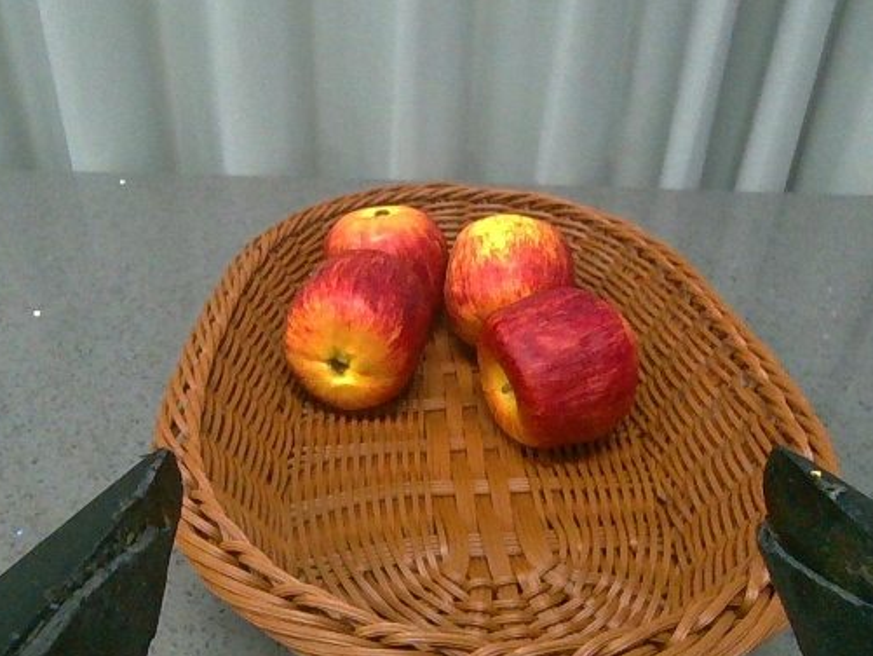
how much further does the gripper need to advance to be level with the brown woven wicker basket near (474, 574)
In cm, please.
The brown woven wicker basket near (474, 574) is 9.7 centimeters ahead.
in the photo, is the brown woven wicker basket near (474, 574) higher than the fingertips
No.
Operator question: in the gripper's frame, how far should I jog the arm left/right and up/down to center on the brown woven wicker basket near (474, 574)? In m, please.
To center the brown woven wicker basket near (474, 574) on the tool axis, the gripper moves 0.019 meters to the right and 0.142 meters down.
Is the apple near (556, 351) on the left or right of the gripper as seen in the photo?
Right!
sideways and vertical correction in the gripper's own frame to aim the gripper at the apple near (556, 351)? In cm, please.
In the tool frame, pointing the fingers straight at the apple near (556, 351) calls for a shift of 5.6 centimeters to the right and 8.6 centimeters down.
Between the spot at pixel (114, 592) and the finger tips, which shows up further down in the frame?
In the frame, the spot at pixel (114, 592) appears further down.
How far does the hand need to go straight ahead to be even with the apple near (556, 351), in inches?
Looks like 6.3 inches.
